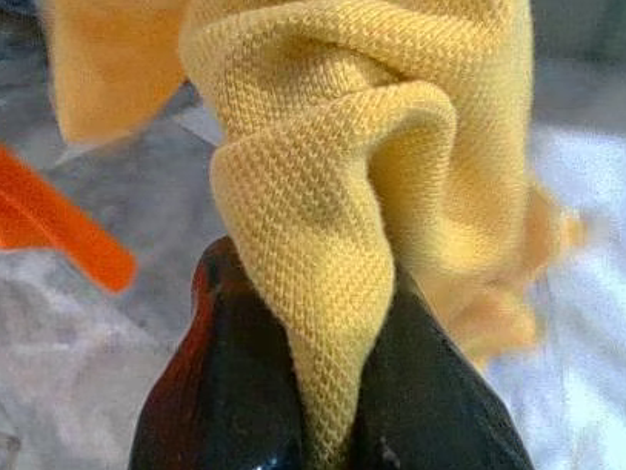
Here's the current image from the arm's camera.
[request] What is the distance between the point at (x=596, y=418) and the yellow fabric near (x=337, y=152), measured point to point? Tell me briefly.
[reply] Looks like 77.3 cm.
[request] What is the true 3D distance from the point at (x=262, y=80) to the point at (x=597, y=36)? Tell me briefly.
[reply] About 96.5 cm apart.
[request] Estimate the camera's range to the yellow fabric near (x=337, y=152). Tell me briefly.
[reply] Close to 5.9 cm.
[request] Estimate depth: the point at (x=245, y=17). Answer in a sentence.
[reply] The depth is 6.6 cm.
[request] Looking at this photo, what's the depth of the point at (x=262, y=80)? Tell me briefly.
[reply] Approximately 6.6 cm.
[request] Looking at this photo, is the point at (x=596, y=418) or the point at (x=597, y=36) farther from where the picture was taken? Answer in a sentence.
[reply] The point at (x=597, y=36) is further away.
